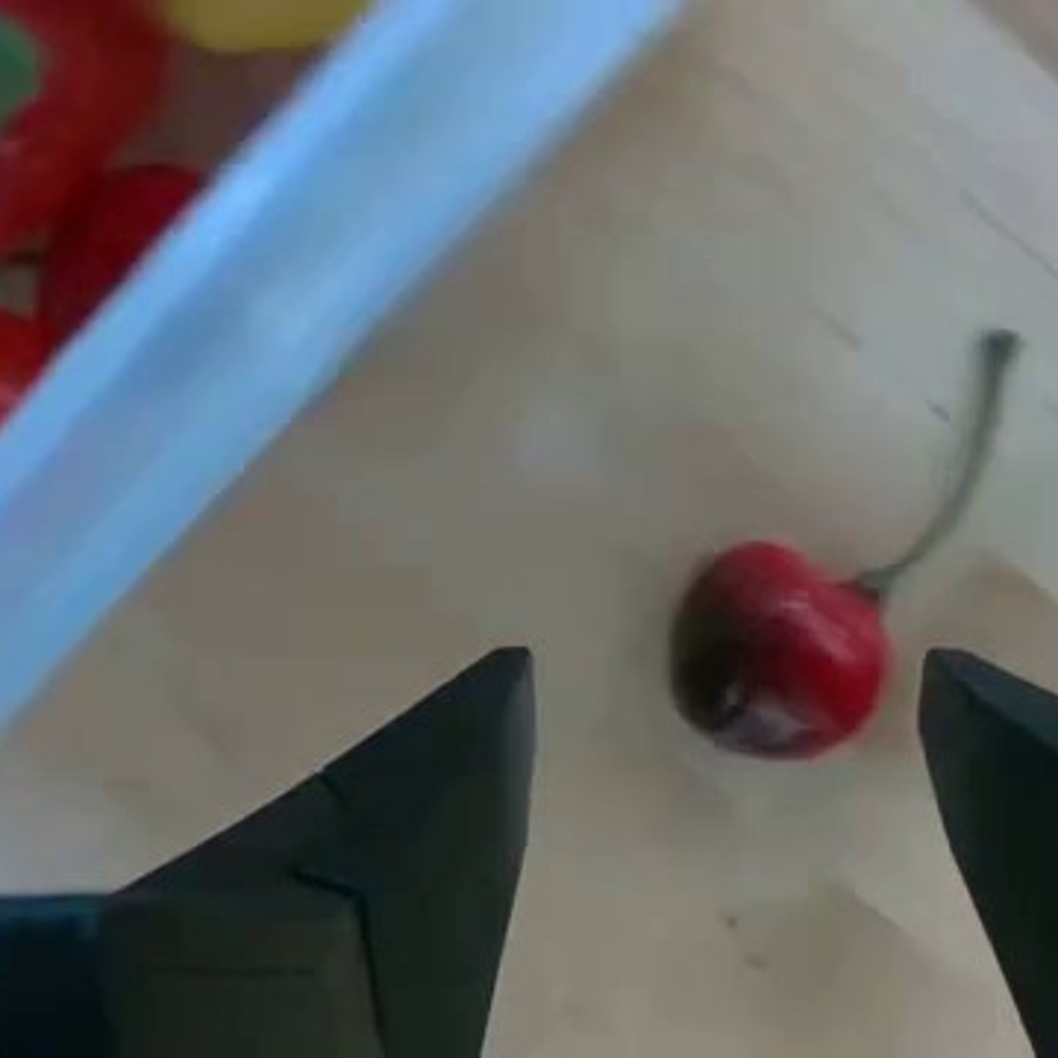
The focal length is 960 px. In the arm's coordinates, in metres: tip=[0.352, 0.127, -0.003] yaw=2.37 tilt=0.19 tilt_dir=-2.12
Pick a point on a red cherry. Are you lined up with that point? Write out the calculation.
Red cherry: pixel (777, 653)
Spot straight below the gripper: (755, 692)
Offset right in the picture ≈ 0.002 m
Offset up in the picture ≈ 0.010 m
Picture right, in the arm's axes = (cos(yaw), sin(yaw)) = (cos(2.37), sin(2.37)) = (-0.717, 0.697)
Picture up, in the arm's axes = (-sin(yaw), cos(yaw)) = (-0.697, -0.717)
Move = offset right * picture right + offset up * picture up = 0.002 * (-0.717, 0.697) + 0.010 * (-0.697, -0.717) = (-0.008, -0.006) m
New position = tip + move = (0.352, 0.127) + (-0.008, -0.006) = (0.344, 0.121) m
Length of the move = sqrt((-0.008)^2 + (-0.006)^2) = 0.010 m
Lined up (within 0.02 m)? 0.010 < 0.02, so yes
